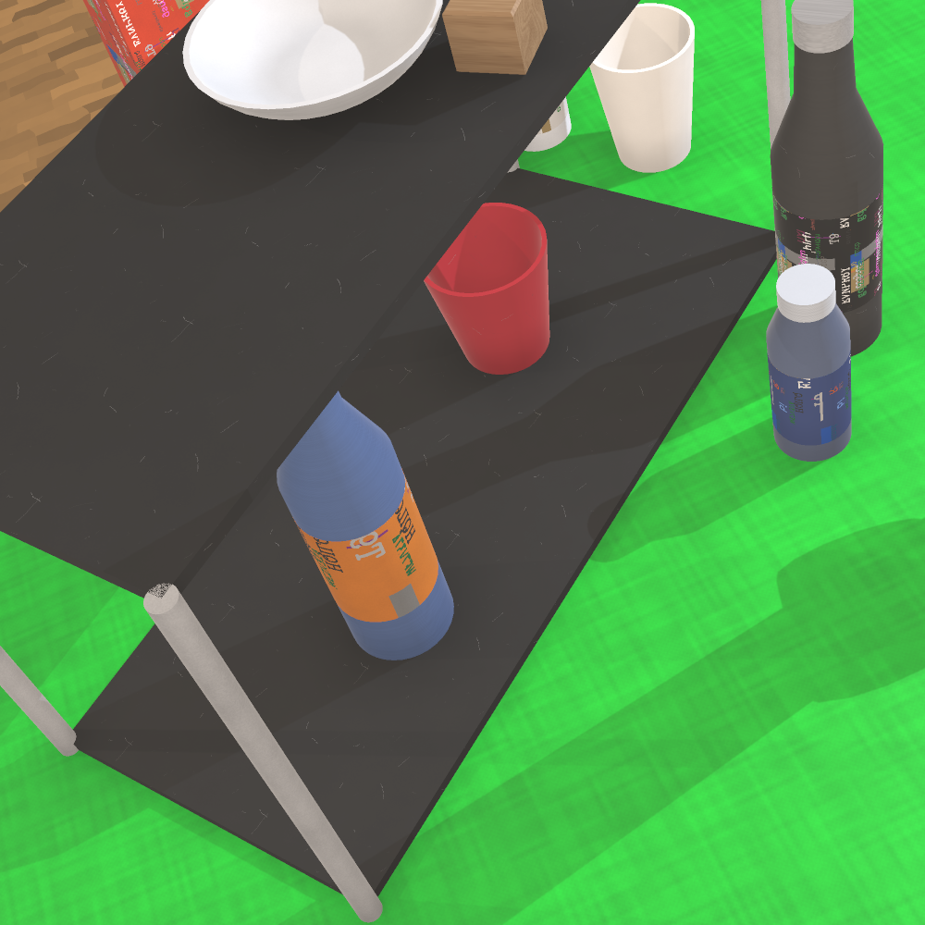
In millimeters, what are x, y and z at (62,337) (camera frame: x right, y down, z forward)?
(-167, -52, 621)

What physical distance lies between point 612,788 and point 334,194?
331 millimetres

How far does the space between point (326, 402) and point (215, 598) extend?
1.087ft

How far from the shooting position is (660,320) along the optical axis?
93.8cm

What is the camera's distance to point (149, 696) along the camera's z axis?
84.3 centimetres

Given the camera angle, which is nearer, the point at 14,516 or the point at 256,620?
the point at 14,516

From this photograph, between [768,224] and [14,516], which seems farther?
[768,224]

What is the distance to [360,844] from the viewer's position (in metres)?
0.760

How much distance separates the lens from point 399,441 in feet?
3.023

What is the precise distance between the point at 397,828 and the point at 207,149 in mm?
349

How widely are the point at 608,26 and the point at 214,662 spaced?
336mm

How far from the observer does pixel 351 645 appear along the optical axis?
836 millimetres

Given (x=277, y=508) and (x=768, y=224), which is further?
(x=768, y=224)

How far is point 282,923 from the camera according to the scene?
0.750 meters

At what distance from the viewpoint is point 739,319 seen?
3.065 feet

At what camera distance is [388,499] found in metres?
0.730

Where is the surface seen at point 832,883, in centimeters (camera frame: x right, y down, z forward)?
(17.4, 19.9, 70.4)
